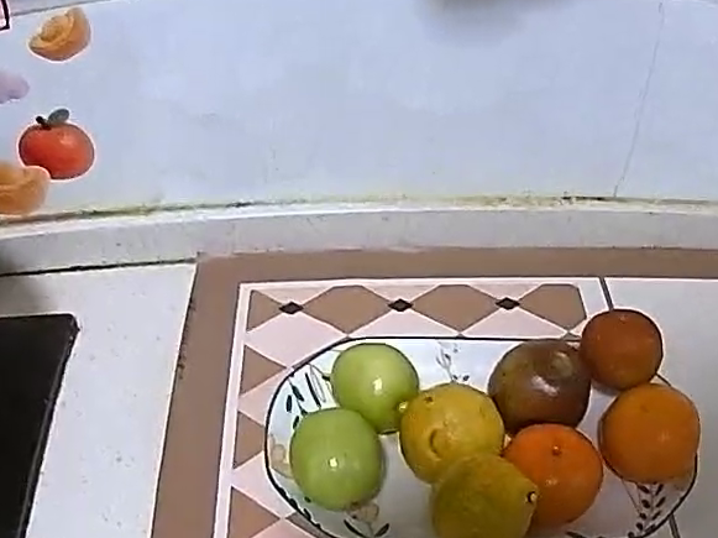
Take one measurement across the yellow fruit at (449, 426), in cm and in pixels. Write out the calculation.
Actual size ≈ 6.0 cm
Endpoints: (401, 448), (496, 406)
Apparent size = sqrt((496 - 401)^2 + (448 - 406)^2) = 104 px
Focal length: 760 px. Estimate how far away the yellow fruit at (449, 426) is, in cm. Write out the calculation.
Distance = focal length * actual size / apparent size = 760 * 6.0 / 104 = 43.8 cm
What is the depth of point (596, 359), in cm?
47.1
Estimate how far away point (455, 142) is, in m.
0.550
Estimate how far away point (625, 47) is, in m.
0.483
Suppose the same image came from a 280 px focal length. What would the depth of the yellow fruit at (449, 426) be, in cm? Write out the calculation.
Distance = focal length * actual size / apparent size = 280 * 6.0 / 104 = 16.2 cm
